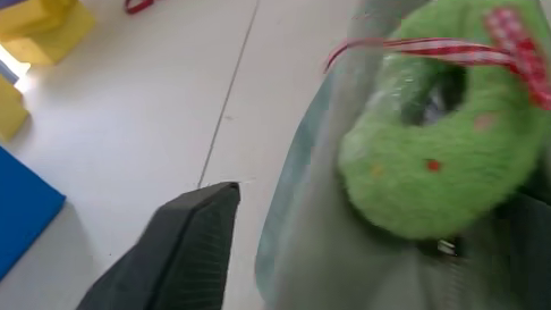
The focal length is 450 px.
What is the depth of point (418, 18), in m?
0.109
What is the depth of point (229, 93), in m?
0.444
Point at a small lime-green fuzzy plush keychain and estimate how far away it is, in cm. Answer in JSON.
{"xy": [421, 181], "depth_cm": 9.1}
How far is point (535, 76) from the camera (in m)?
0.081
